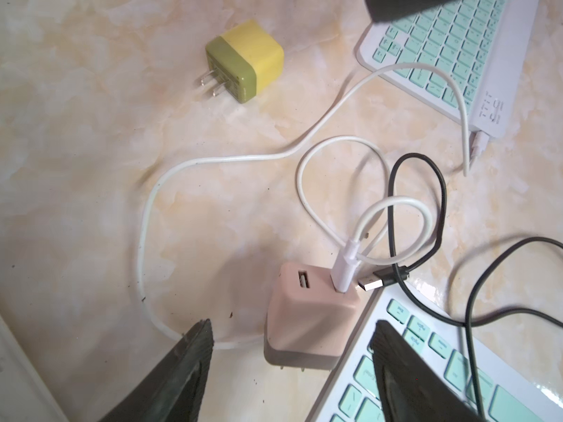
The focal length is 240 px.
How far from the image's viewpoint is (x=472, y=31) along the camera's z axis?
0.785 feet

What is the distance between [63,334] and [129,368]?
4.1 cm

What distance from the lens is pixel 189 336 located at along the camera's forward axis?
3.32 inches

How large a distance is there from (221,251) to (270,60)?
13.5 centimetres

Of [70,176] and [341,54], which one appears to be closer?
[70,176]

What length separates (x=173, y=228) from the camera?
0.159m

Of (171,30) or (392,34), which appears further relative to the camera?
(392,34)

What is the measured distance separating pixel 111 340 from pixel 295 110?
0.190m

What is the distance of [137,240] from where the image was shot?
15.5cm

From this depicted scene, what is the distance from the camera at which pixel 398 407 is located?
0.260ft

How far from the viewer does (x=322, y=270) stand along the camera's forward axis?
0.126m

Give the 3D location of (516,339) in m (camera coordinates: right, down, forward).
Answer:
(0.168, 0.086, 0.166)

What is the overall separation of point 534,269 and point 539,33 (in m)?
0.267

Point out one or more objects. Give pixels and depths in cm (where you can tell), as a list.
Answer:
- table (58, 146): 16.3 cm
- pink USB charger (309, 310): 11.2 cm
- white cable (232, 159)

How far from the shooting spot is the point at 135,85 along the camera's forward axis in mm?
182

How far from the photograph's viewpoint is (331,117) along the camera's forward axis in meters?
0.196

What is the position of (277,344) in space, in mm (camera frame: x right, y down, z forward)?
(-1, 61, 118)

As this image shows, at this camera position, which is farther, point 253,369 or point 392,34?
point 392,34
